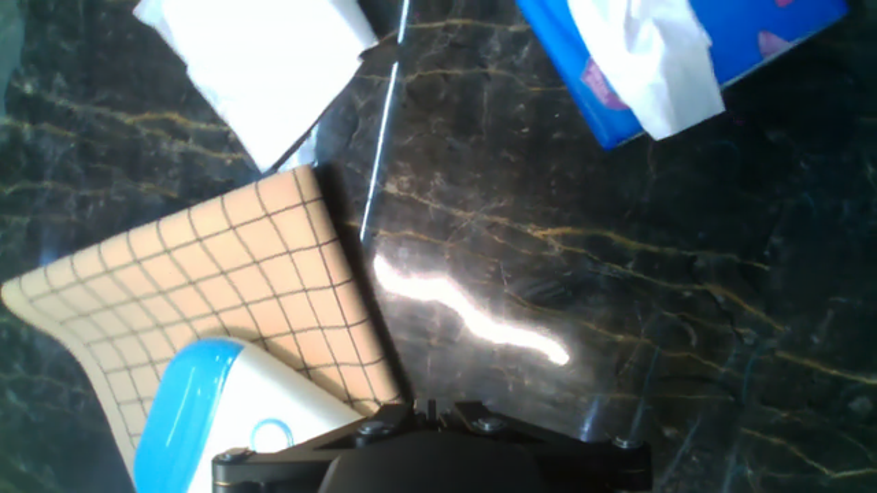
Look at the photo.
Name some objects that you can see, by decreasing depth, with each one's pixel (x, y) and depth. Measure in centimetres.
- beige checkered cloth: [265, 263], 34.7 cm
- white paper napkin: [269, 69], 33.4 cm
- white paper napkin: [654, 54], 22.7 cm
- blue tissue pack: [746, 34], 22.1 cm

